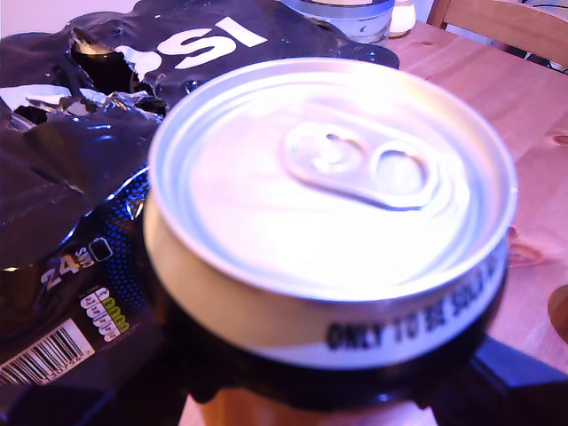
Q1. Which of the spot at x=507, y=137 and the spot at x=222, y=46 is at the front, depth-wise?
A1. the spot at x=222, y=46

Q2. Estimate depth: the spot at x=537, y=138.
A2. 452 mm

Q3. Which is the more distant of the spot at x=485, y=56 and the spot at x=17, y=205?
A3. the spot at x=485, y=56

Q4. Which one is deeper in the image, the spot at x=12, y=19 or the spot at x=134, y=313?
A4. the spot at x=12, y=19

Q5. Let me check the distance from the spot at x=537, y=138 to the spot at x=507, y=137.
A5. 34 mm

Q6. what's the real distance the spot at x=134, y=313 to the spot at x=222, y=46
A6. 218 mm

